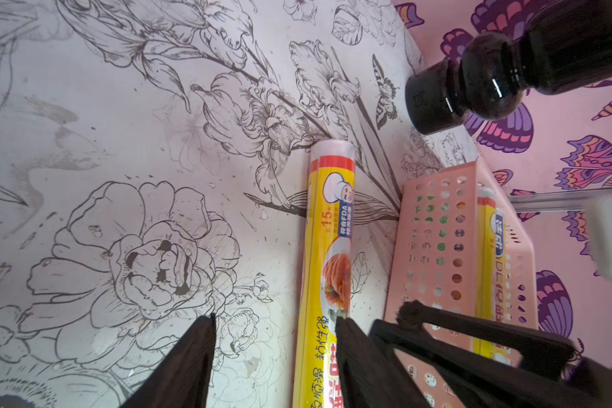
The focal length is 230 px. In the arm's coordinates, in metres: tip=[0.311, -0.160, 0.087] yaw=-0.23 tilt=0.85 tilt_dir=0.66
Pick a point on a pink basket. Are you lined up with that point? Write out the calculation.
Pink basket: at (434, 264)
Going straight down, the gripper lands at: (212, 294)
Error right in the picture ≈ 0.218 m
Error up in the picture ≈ 0.010 m
Picture right, in the arm's axes = (cos(yaw), sin(yaw)) = (cos(-0.23), sin(-0.23)) = (0.974, -0.228)
Picture up, in the arm's axes = (-sin(yaw), cos(yaw)) = (0.228, 0.974)
Move = error right × picture right + error up × picture up = 0.218 × (0.974, -0.228) + 0.010 × (0.228, 0.974) = (0.215, -0.040) m
New position = tip + move = (0.311, -0.160) + (0.215, -0.040) = (0.526, -0.200) m
Length of the move = √(0.215² + (-0.040)²) = 0.219 m
Lined up (within 0.02 m)? 0.219 ≥ 0.02, so no
